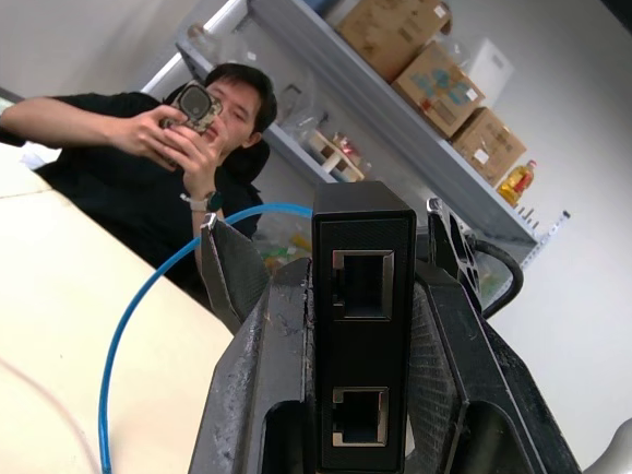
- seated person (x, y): (x=181, y=160)
